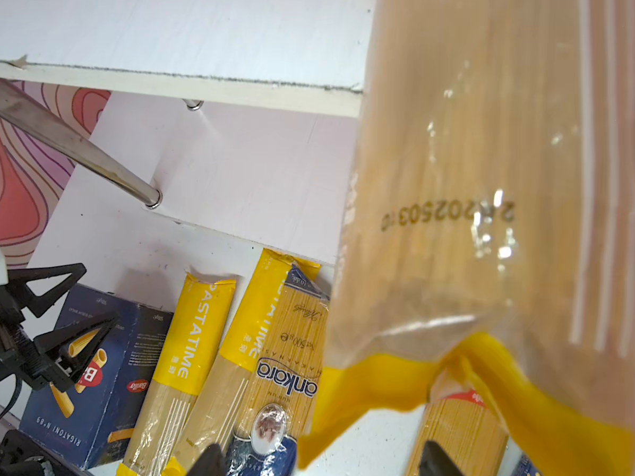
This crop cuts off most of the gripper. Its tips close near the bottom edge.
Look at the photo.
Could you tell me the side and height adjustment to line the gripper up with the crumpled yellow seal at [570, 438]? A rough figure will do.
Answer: Right by 5 centimeters, up by 3 centimeters.
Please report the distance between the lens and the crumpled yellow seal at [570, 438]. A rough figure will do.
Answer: 6 centimeters.
